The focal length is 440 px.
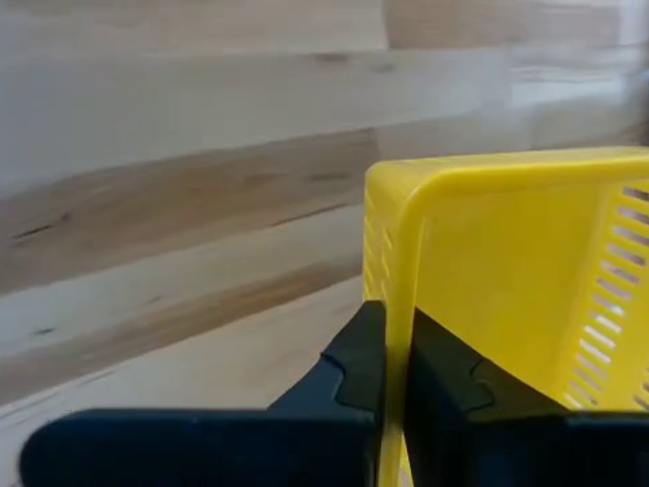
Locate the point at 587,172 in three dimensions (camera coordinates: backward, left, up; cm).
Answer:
(-7.9, -5.0, 1.3)

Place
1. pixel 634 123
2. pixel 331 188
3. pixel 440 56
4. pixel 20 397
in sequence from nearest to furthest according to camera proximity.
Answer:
pixel 20 397 → pixel 331 188 → pixel 440 56 → pixel 634 123

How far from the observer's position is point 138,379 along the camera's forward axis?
21.5 cm

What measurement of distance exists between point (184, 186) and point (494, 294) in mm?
150

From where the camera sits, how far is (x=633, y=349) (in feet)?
0.525

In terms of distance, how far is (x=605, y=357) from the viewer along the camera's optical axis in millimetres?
169

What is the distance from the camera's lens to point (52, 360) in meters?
0.197

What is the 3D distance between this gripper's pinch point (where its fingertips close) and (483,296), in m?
0.065

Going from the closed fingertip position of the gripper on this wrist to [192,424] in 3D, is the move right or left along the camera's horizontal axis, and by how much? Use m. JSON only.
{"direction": "left", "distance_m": 0.028}

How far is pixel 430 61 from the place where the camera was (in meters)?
0.287

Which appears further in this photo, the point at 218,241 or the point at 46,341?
the point at 218,241

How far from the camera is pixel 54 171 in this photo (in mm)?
190

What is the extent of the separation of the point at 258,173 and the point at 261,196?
12mm

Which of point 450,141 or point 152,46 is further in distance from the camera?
point 450,141

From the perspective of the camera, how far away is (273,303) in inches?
9.72

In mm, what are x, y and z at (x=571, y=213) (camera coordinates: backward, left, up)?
(-160, -94, 12)

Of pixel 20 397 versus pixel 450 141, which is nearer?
pixel 20 397

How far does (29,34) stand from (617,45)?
1.552 feet

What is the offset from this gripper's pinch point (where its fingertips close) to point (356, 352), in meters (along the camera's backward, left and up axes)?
(0.032, 0.013, 0.001)

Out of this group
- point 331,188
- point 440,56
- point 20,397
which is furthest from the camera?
point 440,56

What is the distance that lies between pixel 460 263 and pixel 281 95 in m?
0.140

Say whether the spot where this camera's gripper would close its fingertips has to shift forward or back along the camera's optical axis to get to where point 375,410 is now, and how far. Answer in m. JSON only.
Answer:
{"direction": "back", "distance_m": 0.050}

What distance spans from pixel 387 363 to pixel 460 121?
10.43 inches

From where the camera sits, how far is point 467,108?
308 millimetres

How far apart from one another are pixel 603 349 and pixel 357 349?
0.144 metres

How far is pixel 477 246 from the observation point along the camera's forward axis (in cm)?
15.1

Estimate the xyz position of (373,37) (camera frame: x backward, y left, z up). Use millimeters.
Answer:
(-262, -30, 124)
